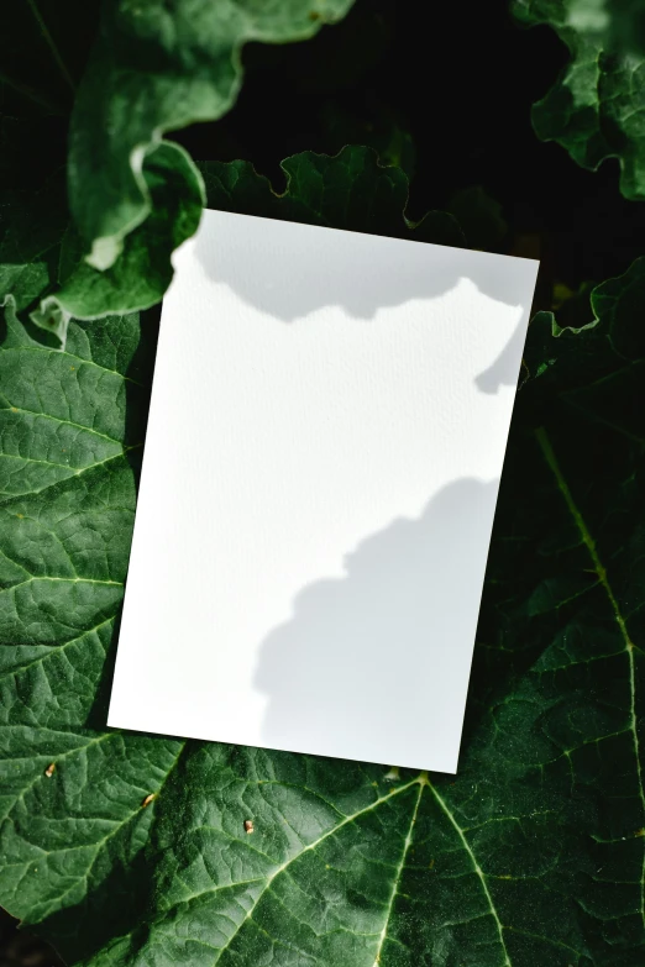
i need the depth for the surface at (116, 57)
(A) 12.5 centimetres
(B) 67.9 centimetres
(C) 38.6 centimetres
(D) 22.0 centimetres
(C)

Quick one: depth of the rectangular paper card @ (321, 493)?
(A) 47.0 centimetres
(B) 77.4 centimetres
(A)

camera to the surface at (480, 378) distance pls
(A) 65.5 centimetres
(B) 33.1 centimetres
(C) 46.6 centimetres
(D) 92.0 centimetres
(C)

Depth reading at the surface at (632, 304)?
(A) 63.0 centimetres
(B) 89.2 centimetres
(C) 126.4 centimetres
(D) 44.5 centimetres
(D)

